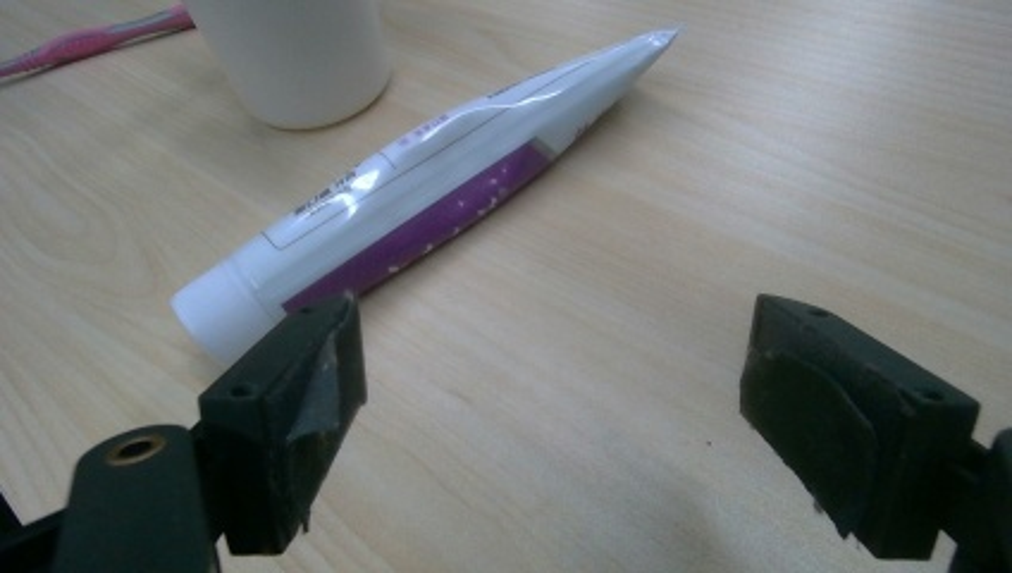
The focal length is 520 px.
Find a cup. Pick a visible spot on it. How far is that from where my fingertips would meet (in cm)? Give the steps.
Where the fingertips would meet: pixel (545, 326), depth ~ 11.2 cm
Cup: pixel (297, 48), depth ~ 19.7 cm
Forward = object depth - fingertip depth = 19.7 - 11.2 = 8.5 cm
Right of the fingertips ~ -8.8 cm
Down from the fingertips ~ -10.0 cm
Total distance = sqrt(forward**2 + right**2 + down**2) = sqrt(8.5**2 + (-8.8)**2 + (-10.0)**2) = 15.8 cm
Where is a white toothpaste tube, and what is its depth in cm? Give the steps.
Position in the image: (452, 170)
Edge pixels: (194, 336), (668, 32)
Apparent size = sqrt((668 - 194)**2 + (336 - 32)**2) = 563 px
Physical size ~ 18.7 cm
Distance from the camera = focal length * physical size / apparent size = 520 * 18.7 / 563 = 17.3 cm
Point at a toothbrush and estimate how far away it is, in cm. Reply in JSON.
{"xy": [89, 41], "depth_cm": 28.7}
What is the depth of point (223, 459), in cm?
6.5
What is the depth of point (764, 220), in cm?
17.5
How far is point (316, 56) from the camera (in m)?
0.202
